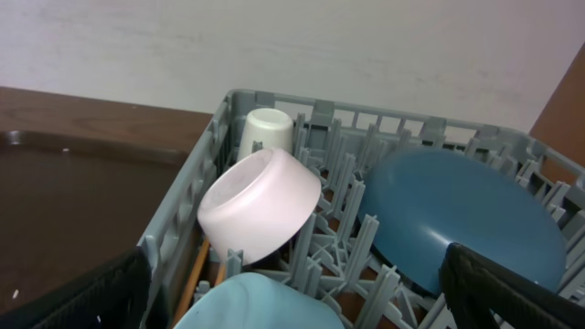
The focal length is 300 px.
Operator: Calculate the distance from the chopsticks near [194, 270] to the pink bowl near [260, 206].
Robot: 9.4 centimeters
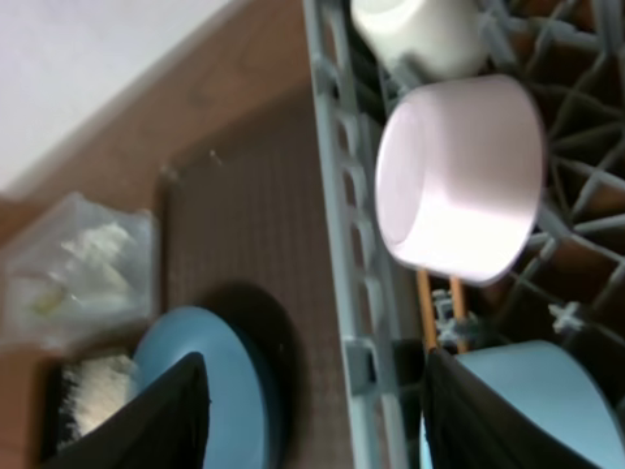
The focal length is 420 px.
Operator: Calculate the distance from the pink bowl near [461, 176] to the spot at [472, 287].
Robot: 12.1 centimeters
